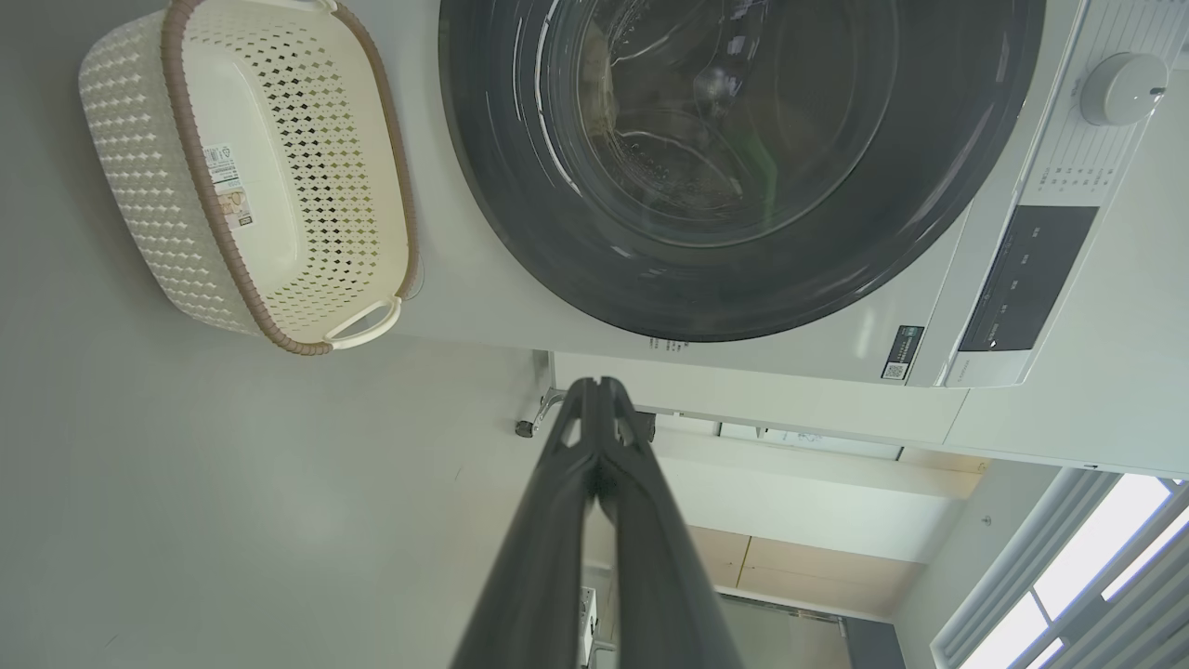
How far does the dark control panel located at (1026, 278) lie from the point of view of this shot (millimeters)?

405 millimeters.

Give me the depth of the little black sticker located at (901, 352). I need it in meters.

0.463 meters.

